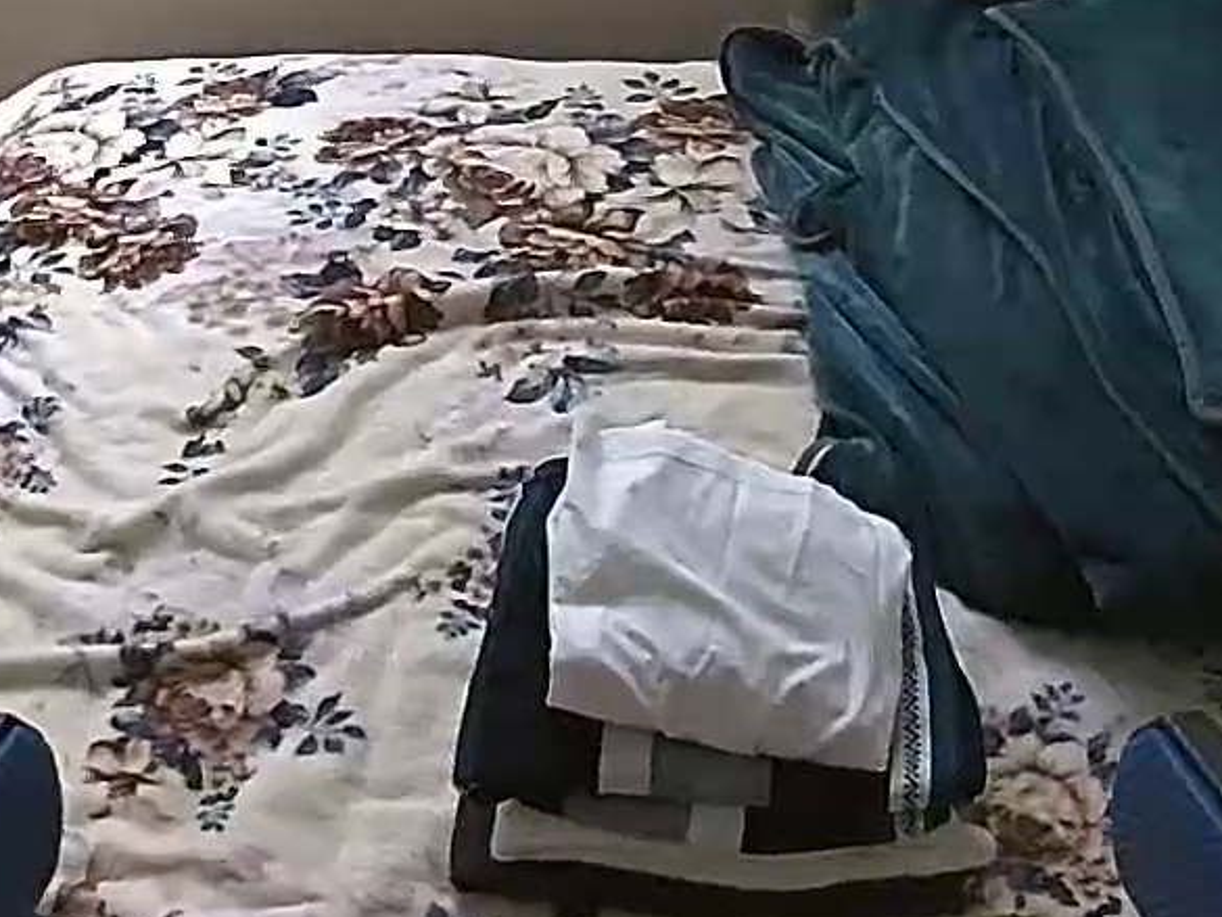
> Does the width of the white garment at (x=725, y=606) exceed 380 millimetres? (yes/no)
No
> Which is closer to where the photo was taken from, the white garment at (x=725, y=606) or the dark teal garment at (x=1014, y=408)?
The white garment
